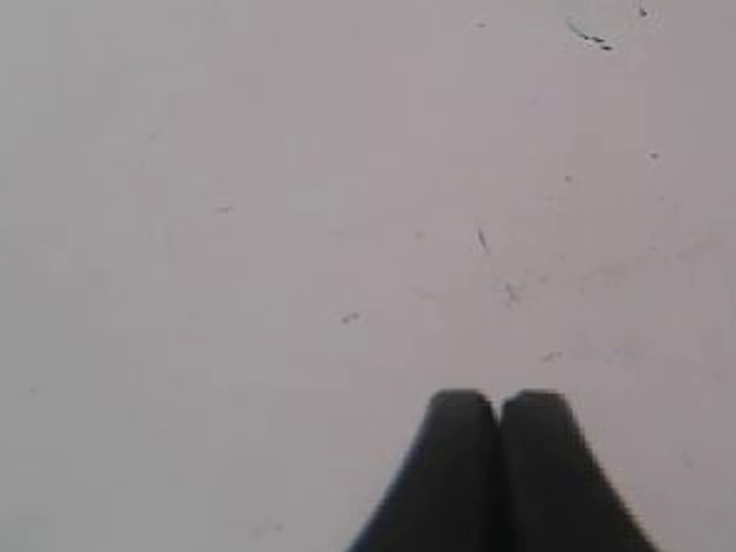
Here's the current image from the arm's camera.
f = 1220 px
**Question:** What's the distance to pixel [444, 263] from the camera position? Give it in mm.
**Answer:** 286

**Question:** Depth difference? pixel [211, 115] vs. pixel [717, 357]. Give it in mm.
**Answer:** 65

**Question:** how far apart pixel [211, 115] and pixel [444, 263]
Give it in mm.
**Answer:** 82

**Question:** What's the depth to pixel [338, 176]? Give it in mm.
**Answer:** 307

**Question:** Report the depth value at pixel [48, 397]. Give it in mm.
**Answer:** 276

**Question:** How far does pixel [687, 273] lie from the point of view of this shot? Give it in mm.
**Answer:** 275

**Question:** depth from camera for pixel [333, 90]
Give it in mm.
**Answer:** 326

**Question:** Please determine how far apart pixel [338, 176] and pixel [717, 357] are. Give it in mm.
**Answer:** 104

